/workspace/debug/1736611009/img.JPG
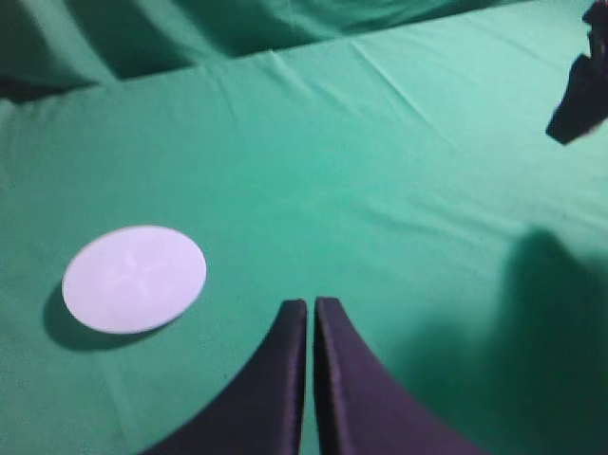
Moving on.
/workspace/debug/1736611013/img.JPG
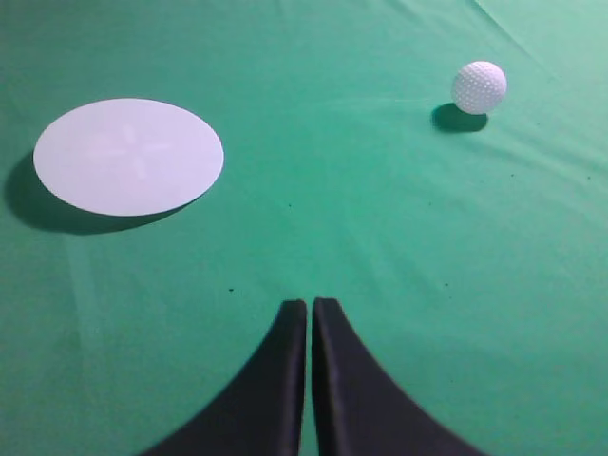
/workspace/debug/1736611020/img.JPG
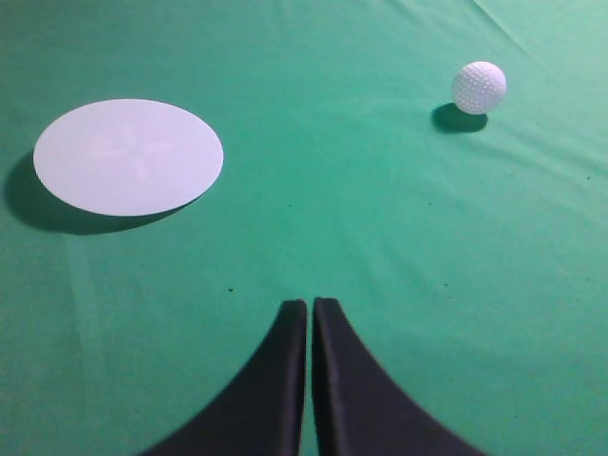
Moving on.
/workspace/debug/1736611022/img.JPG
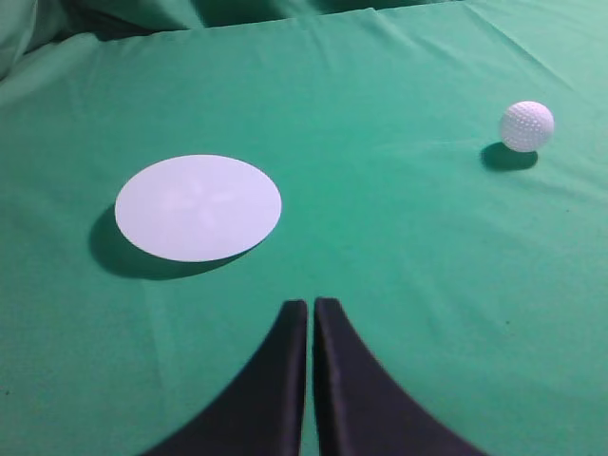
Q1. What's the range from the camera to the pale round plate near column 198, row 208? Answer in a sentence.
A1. Its depth is about 0.342 m.

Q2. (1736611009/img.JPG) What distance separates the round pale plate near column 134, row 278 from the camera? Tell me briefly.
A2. Looks like 0.414 m.

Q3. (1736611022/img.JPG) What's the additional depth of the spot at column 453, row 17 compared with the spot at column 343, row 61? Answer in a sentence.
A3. My estimate is 0.089 m.

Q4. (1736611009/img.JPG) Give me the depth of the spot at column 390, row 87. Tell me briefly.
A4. About 0.651 m from the camera.

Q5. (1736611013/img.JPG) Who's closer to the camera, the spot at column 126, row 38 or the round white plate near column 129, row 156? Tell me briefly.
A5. Looks like the round white plate near column 129, row 156.

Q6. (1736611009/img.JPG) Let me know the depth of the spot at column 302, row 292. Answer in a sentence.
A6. The spot at column 302, row 292 sits about 0.402 m away.

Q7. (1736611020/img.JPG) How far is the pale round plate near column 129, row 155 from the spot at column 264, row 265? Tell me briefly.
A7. approx 0.127 m

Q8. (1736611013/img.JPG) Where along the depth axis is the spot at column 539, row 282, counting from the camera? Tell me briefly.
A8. About 0.262 m.

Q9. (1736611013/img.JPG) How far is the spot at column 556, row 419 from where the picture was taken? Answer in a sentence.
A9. I'd estimate 0.210 m.

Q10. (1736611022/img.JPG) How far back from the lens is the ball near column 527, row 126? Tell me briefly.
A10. Looks like 0.358 m.

